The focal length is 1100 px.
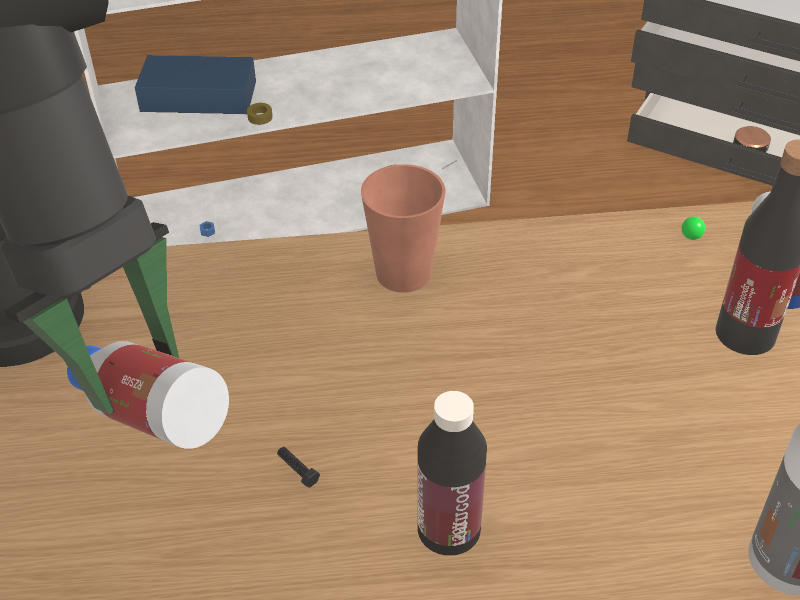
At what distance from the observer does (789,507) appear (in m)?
0.84

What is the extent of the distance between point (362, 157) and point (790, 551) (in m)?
1.95

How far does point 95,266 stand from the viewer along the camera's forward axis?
609 millimetres

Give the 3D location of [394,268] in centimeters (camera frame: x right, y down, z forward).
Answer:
(-0.6, -3.2, 112.8)

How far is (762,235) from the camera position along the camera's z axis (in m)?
0.99

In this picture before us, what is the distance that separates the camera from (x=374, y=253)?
1135 mm

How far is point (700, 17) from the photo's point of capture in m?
2.35

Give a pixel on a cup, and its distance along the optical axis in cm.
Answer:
(403, 235), 108.7 cm

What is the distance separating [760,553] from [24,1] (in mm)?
700

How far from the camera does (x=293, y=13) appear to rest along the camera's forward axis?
10.466ft

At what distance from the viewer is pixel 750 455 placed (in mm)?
1003

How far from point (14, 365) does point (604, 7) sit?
2.50 metres

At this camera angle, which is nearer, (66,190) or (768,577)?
(66,190)

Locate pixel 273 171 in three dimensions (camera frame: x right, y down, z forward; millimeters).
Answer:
(-308, -313, 2670)

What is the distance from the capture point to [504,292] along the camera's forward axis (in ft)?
3.79

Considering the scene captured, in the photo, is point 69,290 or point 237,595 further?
point 237,595

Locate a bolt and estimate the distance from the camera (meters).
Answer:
[299, 467], 0.984 meters

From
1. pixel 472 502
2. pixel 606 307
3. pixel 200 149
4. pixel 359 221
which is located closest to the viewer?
pixel 472 502

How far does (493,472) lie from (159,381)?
17.17 inches
